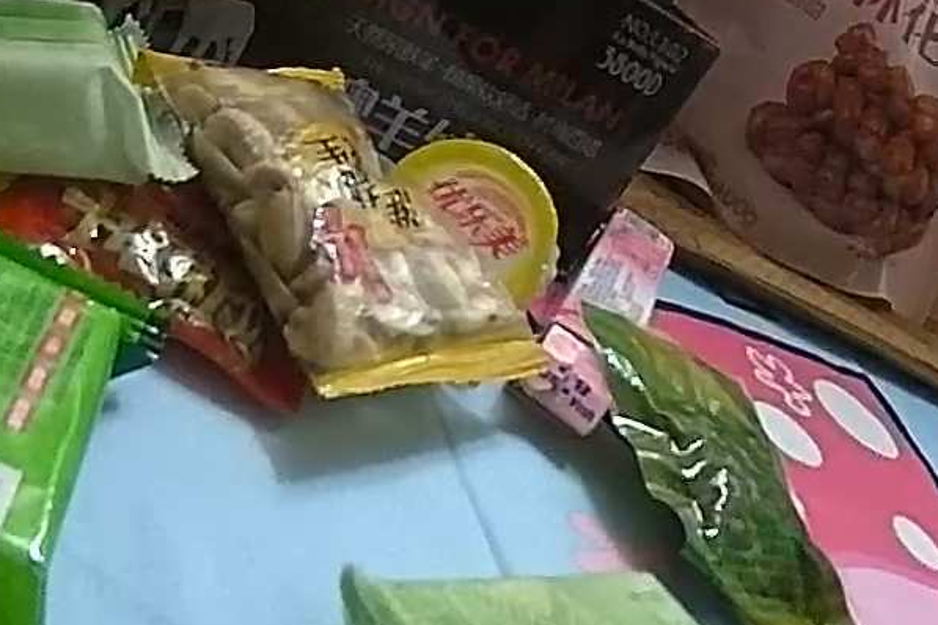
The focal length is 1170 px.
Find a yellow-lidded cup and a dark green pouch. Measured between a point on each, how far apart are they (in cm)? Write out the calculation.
Yellow-lidded cup: pixel (479, 198), depth ≈ 25.9 cm
Dark green pouch: pixel (723, 489), depth ≈ 26.8 cm
Gap in the image plane ≈ 8.6 cm
Depth gap = 26.8 − 25.9 = 0.9 cm
Distance = √(gap in the image plane² + depth gap²) = √(8.6² + 0.9²) = 8.6 cm
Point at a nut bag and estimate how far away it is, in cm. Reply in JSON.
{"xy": [330, 230], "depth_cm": 21.5}
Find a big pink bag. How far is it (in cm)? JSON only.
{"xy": [904, 10], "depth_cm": 46.9}
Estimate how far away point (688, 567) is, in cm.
26.7
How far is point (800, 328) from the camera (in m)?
0.47
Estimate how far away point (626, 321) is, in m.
0.29
